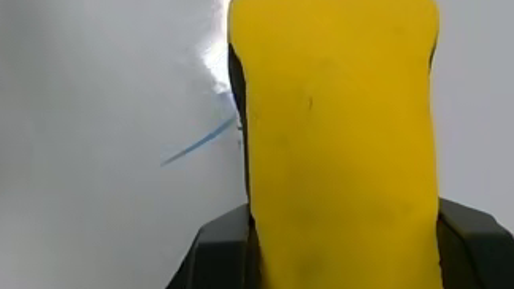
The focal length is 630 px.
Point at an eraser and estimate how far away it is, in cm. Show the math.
Location: (335, 188)
Endpoints: (247, 192), (437, 186)
Size in pixels = √((437 − 247)² + (192 − 186)²) = 190 px
Actual size ≈ 2.7 cm
Distance from the camera = focal length × actual size / size in pixels = 630 × 2.7 / 190 = 9.0 cm
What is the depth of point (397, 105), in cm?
9.3
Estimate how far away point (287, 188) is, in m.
0.09
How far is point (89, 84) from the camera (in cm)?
17.7
